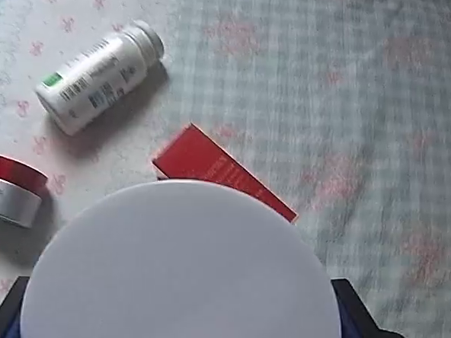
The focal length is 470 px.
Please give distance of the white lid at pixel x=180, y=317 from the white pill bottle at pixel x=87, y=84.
~28.0 cm
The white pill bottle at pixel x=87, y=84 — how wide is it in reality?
~4.5 cm
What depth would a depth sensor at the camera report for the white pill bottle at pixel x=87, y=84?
~34.3 cm
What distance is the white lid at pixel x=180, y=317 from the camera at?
~8.8 cm
